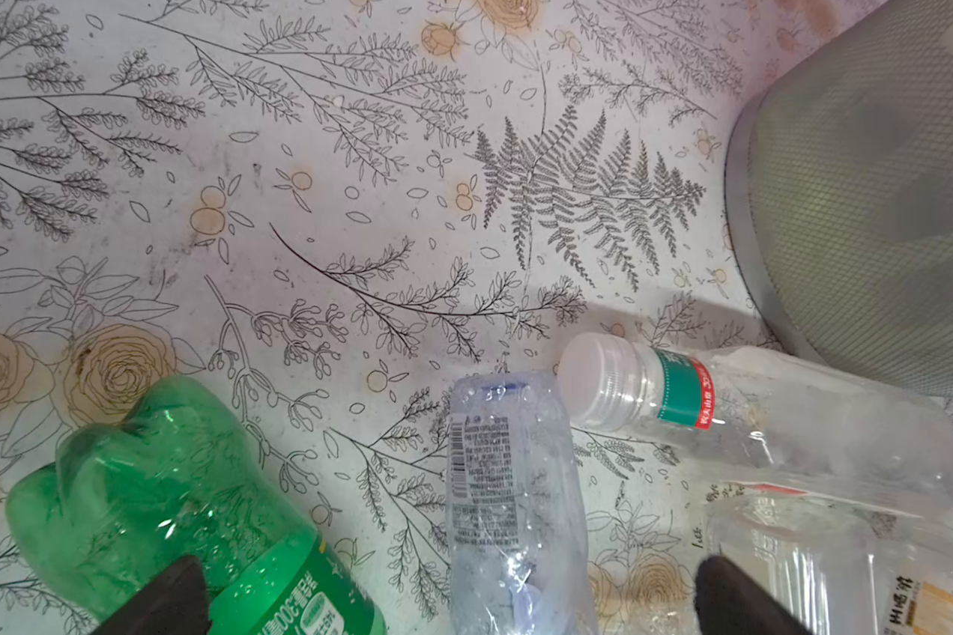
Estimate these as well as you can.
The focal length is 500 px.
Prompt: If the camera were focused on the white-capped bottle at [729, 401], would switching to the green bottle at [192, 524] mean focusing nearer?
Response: yes

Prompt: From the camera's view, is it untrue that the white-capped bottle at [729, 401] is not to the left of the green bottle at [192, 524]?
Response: no

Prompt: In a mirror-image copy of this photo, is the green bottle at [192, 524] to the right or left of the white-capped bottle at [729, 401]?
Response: right

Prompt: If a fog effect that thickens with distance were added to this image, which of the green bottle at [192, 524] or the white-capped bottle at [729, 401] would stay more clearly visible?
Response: the green bottle

